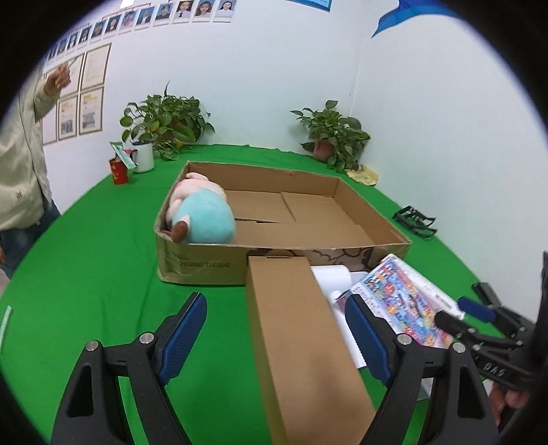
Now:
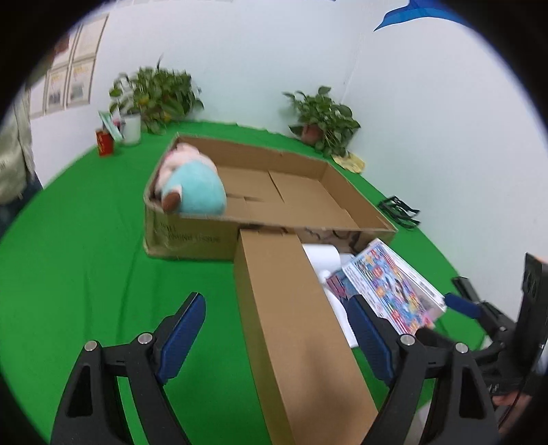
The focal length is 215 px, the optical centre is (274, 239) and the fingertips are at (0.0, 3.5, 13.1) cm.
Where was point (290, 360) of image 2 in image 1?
[293, 373]
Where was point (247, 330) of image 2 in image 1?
[256, 351]
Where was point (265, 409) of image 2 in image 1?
[271, 425]
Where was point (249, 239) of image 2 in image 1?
[257, 264]
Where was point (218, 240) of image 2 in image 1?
[228, 265]
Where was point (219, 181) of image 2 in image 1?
[227, 208]
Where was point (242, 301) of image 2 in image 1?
[252, 324]
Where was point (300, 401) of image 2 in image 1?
[301, 410]
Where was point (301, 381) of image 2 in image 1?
[304, 393]
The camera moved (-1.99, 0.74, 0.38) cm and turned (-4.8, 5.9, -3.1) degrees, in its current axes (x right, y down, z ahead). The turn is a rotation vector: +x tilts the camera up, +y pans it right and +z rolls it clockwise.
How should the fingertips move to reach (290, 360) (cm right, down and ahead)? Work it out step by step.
Match in image 1: (293, 373)
Lens distortion: significant, but it mostly cancels in the depth
With the camera's turn undone = (293, 373) rotated by (4.8, -5.9, 3.1) degrees = (264, 349)
Shift in x = 264 - 290 = -26 px
Pixels from centre = 264 - 274 = -10 px
Depth = (focal length * move right - pixels from centre * move ahead) / shift = (215 * (-1.99) - (-10) * 0.38) / (-26) = (-427.85 - (-3.8)) / (-26) = -424.05 / (-26) = 16.3 cm
Right of the camera ~ 1.3 cm
Down from the camera ~ 10.3 cm
From the fingertips = (right, down, depth) - fingertips = (1.3, 10.3, 16.3) - (0.0, 3.5, 13.1) = (1.3, 6.8, 3.2) cm
Would the fingertips close on that exact spot? no
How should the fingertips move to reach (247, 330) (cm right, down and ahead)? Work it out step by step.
Match in image 1: (256, 351)
Lens distortion: significant, but it mostly cancels in the depth
With the camera's turn undone = (256, 351) rotated by (4.8, -5.9, 3.1) degrees = (229, 329)
Shift in x = 229 - 247 = -18 px
Pixels from centre = 229 - 274 = -45 px
Depth = (focal length * move right - pixels from centre * move ahead) / shift = (215 * (-1.99) - (-45) * 0.38) / (-18) = (-427.85 - (-17.1)) / (-18) = -410.75 / (-18) = 22.8 cm
Right of the camera ~ -3.1 cm
Down from the camera ~ 10.3 cm
From the fingertips = (right, down, depth) - fingertips = (-3.1, 10.3, 22.8) - (0.0, 3.5, 13.1) = (-3.1, 6.8, 9.7) cm
Would the fingertips close on that exact spot? no
